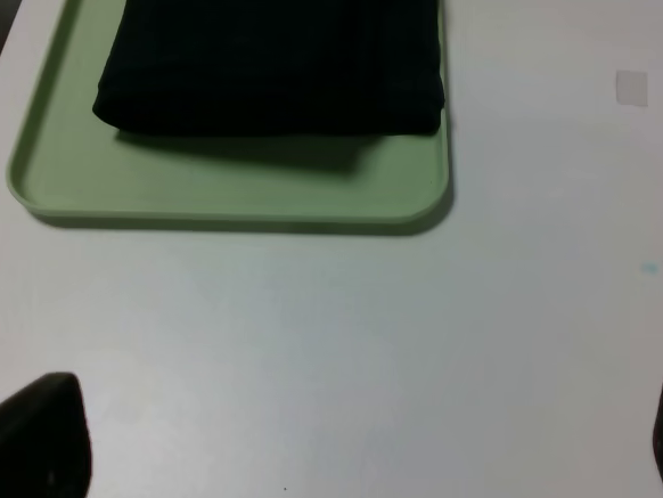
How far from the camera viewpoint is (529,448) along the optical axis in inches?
13.60

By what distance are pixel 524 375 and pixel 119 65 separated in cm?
28.4

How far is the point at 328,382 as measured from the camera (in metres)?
0.364

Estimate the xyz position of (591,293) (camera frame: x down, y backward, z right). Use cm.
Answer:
(2.5, -38.6, 14.4)

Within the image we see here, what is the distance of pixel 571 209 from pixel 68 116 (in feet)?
1.053

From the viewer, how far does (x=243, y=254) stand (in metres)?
0.403

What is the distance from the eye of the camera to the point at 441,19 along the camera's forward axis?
49.2 cm

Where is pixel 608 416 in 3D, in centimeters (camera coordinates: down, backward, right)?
(8.4, -35.2, 14.0)

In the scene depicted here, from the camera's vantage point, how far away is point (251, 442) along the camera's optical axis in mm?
350

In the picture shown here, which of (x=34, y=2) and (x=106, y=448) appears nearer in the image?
(x=106, y=448)

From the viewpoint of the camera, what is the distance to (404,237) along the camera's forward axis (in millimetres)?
407

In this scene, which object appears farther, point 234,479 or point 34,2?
point 34,2

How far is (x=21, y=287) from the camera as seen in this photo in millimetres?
395

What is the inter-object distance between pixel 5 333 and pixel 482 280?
264mm

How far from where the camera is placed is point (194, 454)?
348mm

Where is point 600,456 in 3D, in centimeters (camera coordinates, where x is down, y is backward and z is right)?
(10.1, -34.3, 13.2)

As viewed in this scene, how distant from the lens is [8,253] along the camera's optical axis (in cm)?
40.5

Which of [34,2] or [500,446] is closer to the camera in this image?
[500,446]

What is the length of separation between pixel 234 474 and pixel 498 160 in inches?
9.54

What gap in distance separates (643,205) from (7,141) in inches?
15.52

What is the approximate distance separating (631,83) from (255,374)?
0.311 meters
